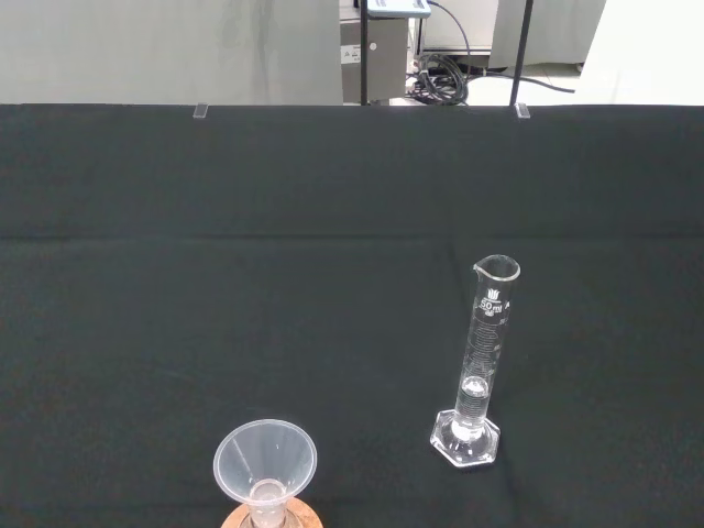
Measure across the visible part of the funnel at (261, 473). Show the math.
Real span ≈ 6.1 cm
Endpoints: (213, 473), (314, 473)
Span in the image = 314 − 213 = 101 px
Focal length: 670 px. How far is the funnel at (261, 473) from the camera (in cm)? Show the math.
Distance = focal length × real span ÷ span in the image = 670 × 6.1 ÷ 101 = 40.5 cm
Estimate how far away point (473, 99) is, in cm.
258.8
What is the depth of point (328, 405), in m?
0.62
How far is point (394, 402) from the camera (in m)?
0.62
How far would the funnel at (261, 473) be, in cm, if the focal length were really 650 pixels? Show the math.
Distance = focal length × real span ÷ span in the image = 650 × 6.1 ÷ 101 = 39.3 cm
